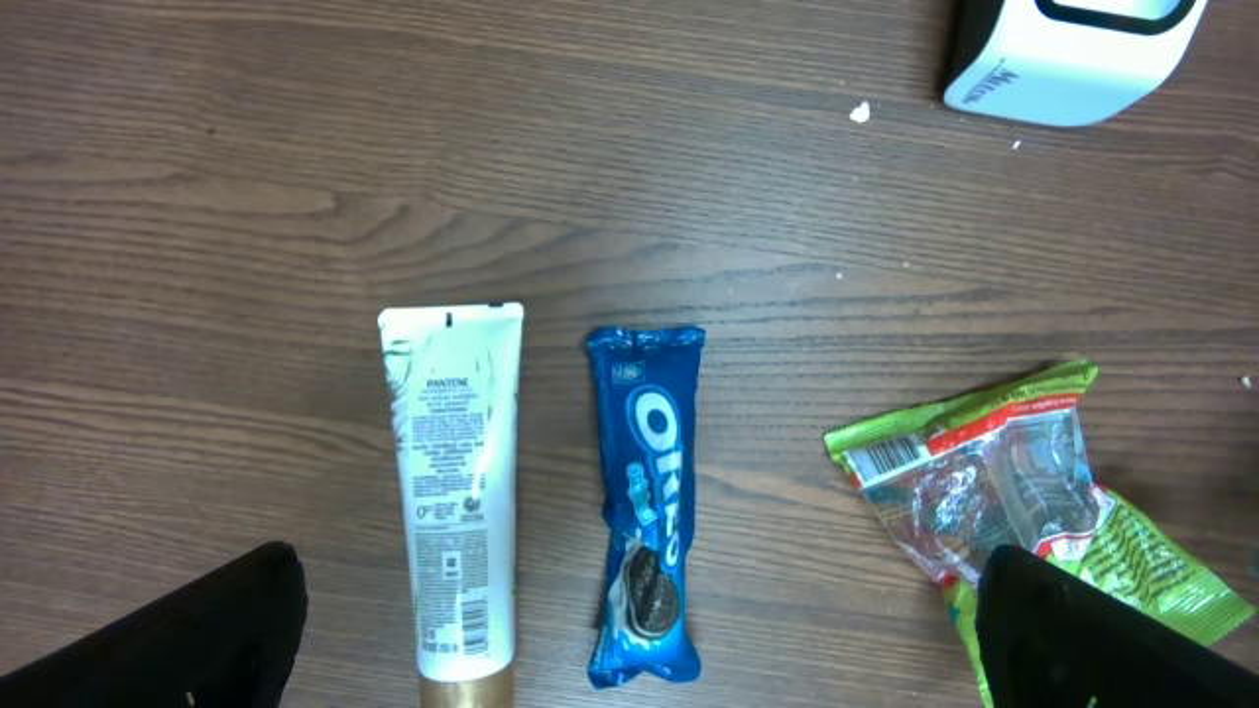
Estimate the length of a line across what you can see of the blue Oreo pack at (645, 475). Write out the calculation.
Physical span ~ 17.5 cm
Opposite edges: (645, 331), (647, 669)
Span in the image = sqrt((647 - 645)**2 + (669 - 331)**2) = 338 px
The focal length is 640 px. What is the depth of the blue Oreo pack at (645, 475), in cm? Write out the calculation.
Depth = focal length * physical span / span in the image = 640 * 17.5 / 338 = 33.1 cm
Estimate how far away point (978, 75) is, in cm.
30.9
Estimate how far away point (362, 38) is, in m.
0.341
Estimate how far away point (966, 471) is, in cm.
34.5
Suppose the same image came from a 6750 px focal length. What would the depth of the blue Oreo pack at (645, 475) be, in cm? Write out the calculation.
Depth = focal length * physical span / span in the image = 6750 * 17.5 / 338 = 349.5 cm
